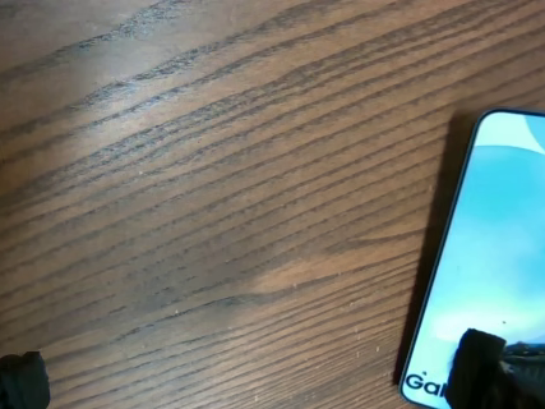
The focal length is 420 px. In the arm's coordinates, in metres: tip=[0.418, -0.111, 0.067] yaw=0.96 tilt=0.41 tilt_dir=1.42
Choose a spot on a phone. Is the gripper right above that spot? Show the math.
Phone: at (536, 261)
Where the gripper would land: (160, 268)
Gap right in the image ≈ 0.167 m
Gap up in the image ≈ -0.005 m
Image right, in the arm's axes = (cos(yaw), sin(yaw)) = (cos(0.96), sin(0.96)) = (0.574, 0.819)
Image up, in the arm's axes = (-sin(yaw), cos(yaw)) = (-0.819, 0.574)
Move = gap right × image right + gap up × image up = 0.167 × (0.574, 0.819) + (-0.005) × (-0.819, 0.574) = (0.100, 0.134) m
Target = tip + move = (0.418, -0.111) + (0.100, 0.134) = (0.518, 0.023) m
Distance to move = √(0.100² + 0.134²) = 0.167 m
Lined up (within 0.02 m)? 0.167 ≥ 0.02, so no
